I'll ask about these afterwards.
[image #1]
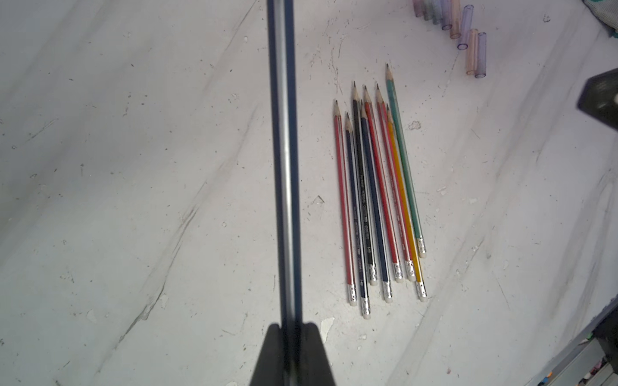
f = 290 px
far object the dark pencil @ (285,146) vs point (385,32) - Point (385,32)
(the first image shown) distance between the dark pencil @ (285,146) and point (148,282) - 227 millimetres
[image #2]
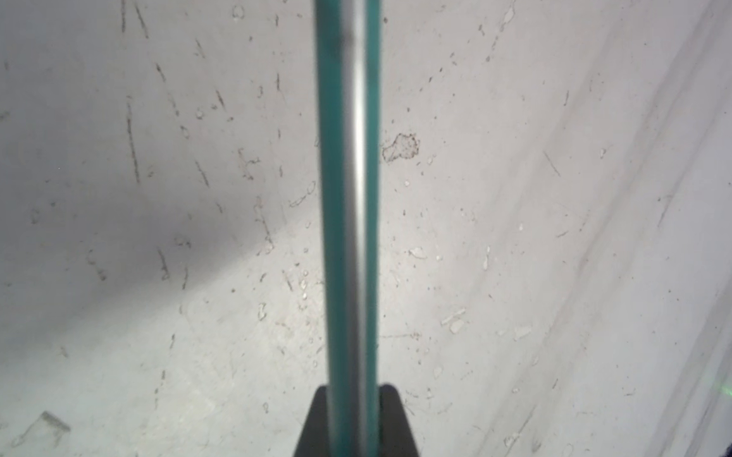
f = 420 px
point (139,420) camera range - 133 millimetres
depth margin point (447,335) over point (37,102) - 73 millimetres
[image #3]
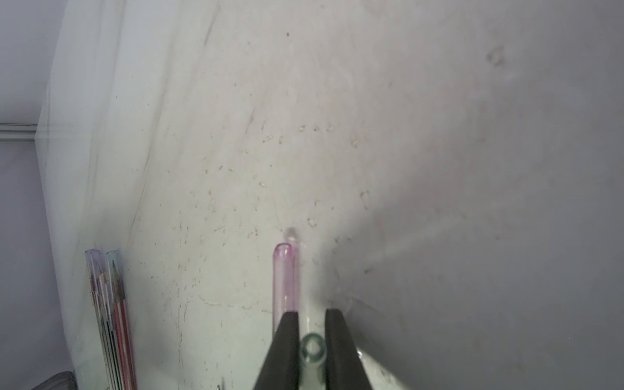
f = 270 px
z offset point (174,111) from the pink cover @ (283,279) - 54 millimetres
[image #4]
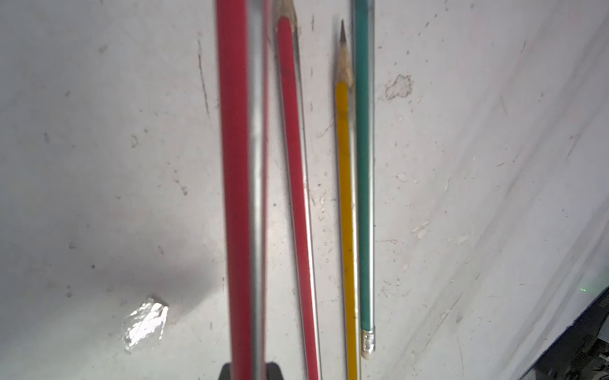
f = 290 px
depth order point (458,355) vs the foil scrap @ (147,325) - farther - Point (458,355)
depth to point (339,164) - 126 millimetres
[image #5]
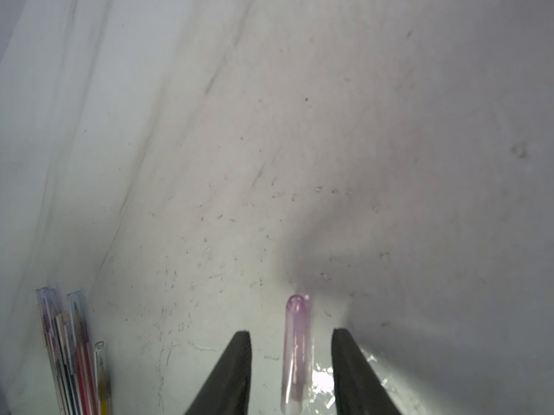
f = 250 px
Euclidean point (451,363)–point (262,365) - 84 millimetres
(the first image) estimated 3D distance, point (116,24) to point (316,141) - 206 millimetres
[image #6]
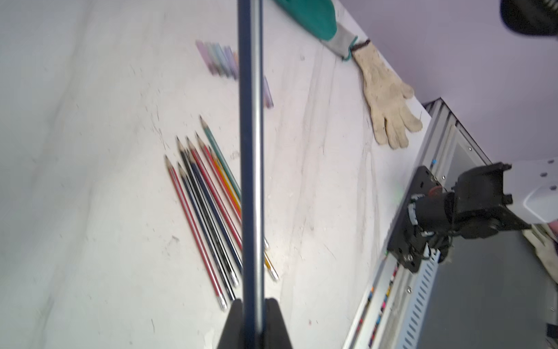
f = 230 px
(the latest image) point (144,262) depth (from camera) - 235 millimetres
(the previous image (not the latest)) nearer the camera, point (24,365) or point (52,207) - Point (52,207)
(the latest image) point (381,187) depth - 445 millimetres
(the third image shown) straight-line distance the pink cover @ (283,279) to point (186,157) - 98 millimetres
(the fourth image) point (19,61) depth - 67 millimetres
